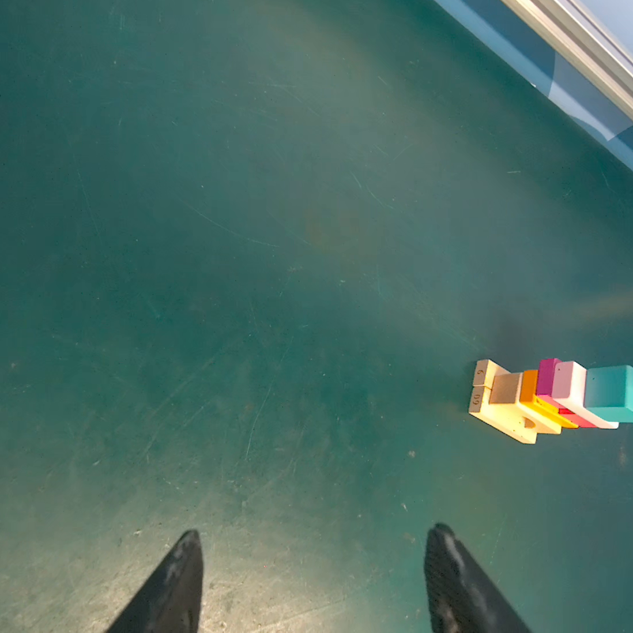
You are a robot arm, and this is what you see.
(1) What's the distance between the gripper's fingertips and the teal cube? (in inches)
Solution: 10.8
